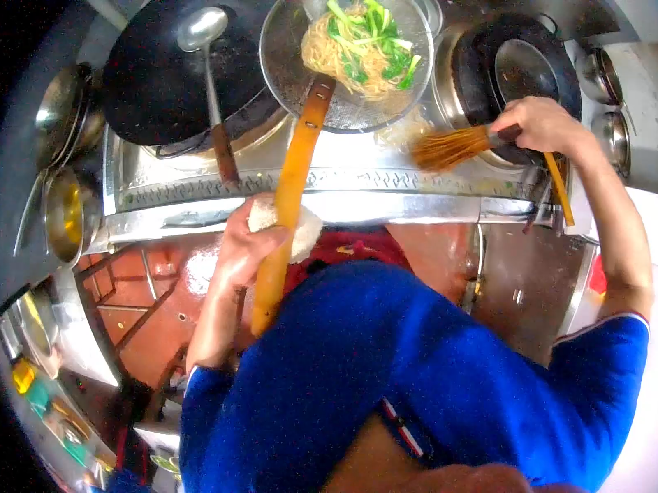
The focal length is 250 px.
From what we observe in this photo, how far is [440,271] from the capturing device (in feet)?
5.389

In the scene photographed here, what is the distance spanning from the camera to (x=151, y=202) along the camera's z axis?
1.804ft

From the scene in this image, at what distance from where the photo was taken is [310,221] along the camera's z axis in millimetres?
352

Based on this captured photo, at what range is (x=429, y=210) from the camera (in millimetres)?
584

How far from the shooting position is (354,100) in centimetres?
37.5

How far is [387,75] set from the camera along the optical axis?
1.208 feet

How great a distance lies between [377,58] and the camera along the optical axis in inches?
13.61

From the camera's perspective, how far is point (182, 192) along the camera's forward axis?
0.562 metres

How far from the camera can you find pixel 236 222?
12.09 inches

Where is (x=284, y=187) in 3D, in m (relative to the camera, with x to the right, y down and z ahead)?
(-0.059, -0.075, 0.318)

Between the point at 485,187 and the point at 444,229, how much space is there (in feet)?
3.867

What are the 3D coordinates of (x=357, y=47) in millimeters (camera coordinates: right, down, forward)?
(31, -335, 328)

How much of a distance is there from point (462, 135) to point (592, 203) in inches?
11.25

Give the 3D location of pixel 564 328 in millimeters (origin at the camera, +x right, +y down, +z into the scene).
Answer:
(1082, 390, 752)

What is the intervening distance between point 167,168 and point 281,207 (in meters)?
0.460

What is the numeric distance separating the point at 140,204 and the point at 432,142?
73.5 centimetres
